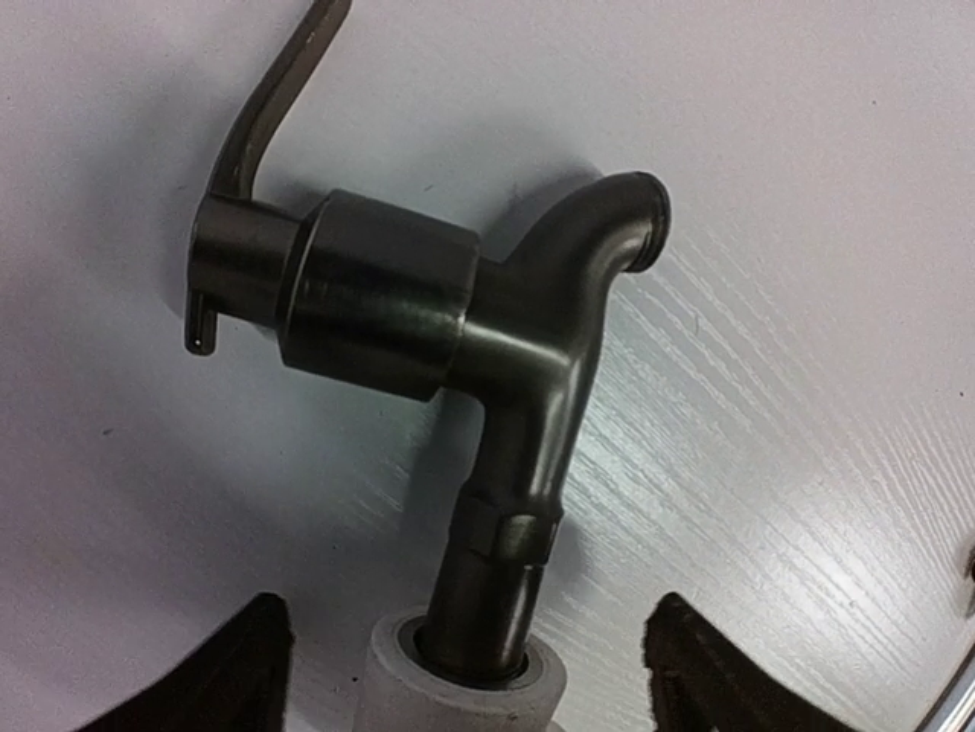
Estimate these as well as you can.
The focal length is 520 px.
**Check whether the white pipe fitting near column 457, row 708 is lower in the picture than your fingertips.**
Yes.

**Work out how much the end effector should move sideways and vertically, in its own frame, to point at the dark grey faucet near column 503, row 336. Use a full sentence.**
The alignment correction needed for the dark grey faucet near column 503, row 336 in the gripper frame is 0.4 cm to the right and 5.7 cm up.

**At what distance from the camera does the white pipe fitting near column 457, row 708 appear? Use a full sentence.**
The z-distance from the camera to the white pipe fitting near column 457, row 708 is 6.9 cm.

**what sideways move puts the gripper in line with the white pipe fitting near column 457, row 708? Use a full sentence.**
In the left-right direction, the white pipe fitting near column 457, row 708 is displaced from the claw by 0.3 cm to the left.

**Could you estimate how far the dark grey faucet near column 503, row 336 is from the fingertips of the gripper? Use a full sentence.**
Right now, the dark grey faucet near column 503, row 336 is 5.8 cm from the gripper tips.

